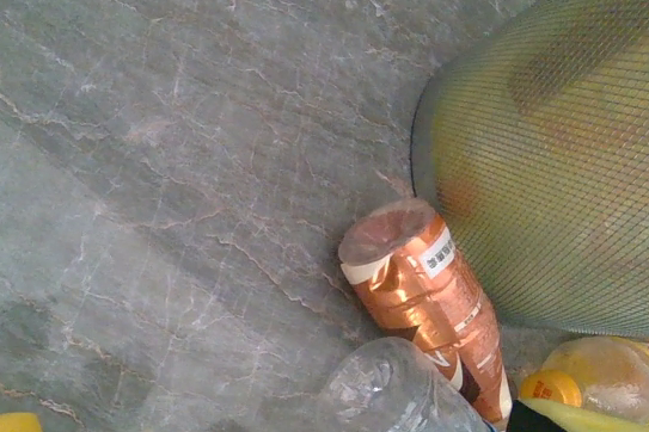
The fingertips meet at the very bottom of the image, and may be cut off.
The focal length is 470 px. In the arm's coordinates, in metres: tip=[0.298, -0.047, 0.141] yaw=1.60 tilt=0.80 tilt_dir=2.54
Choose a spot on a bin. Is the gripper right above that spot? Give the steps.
Bin: at (559, 167)
Spot straight below the gripper: (121, 375)
Error right in the picture ~ 0.195 m
Error up in the picture ~ 0.100 m
Picture right, in the arm's axes = (cos(yaw), sin(yaw)) = (cos(1.60), sin(1.60)) = (-0.029, 1.000)
Picture up, in the arm's axes = (-sin(yaw), cos(yaw)) = (-1.000, -0.029)
Move = error right * picture right + error up * picture up = 0.195 * (-0.029, 1.000) + 0.100 * (-1.000, -0.029) = (-0.106, 0.192) m
Target = tip + move = (0.298, -0.047) + (-0.106, 0.192) = (0.192, 0.145) m
Length of the move = sqrt((-0.106)**2 + 0.192**2) = 0.219 m
Lined up (within 0.02 m)? 0.219 >= 0.02, so no
